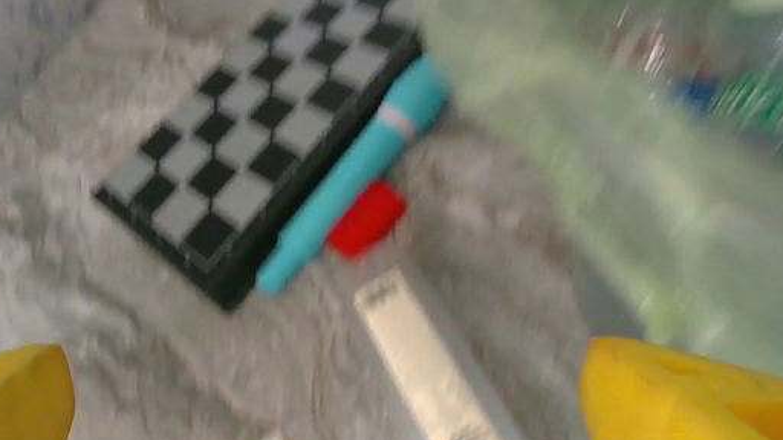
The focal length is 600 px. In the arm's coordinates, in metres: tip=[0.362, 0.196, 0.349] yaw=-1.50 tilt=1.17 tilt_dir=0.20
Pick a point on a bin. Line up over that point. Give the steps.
Bin: at (548, 129)
Going straight down, the gripper lands: below the picture
Error right in the picture: about 0.048 m
Error up in the picture: about 0.063 m
Picture right, in the arm's axes = (cos(yaw), sin(yaw)) = (cos(-1.50), sin(-1.50)) = (0.071, -0.997)
Picture up, in the arm's axes = (-sin(yaw), cos(yaw)) = (0.997, 0.071)
Move = error right * picture right + error up * picture up = 0.048 * (0.071, -0.997) + 0.063 * (0.997, 0.071) = (0.066, -0.043) m
Goal = tip + move = (0.362, 0.196) + (0.066, -0.043) = (0.428, 0.153) m
Distance to move = sqrt(0.066^2 + (-0.043)^2) = 0.079 m
Lined up to begin with (within 0.02 m)? 0.079 >= 0.02, so no
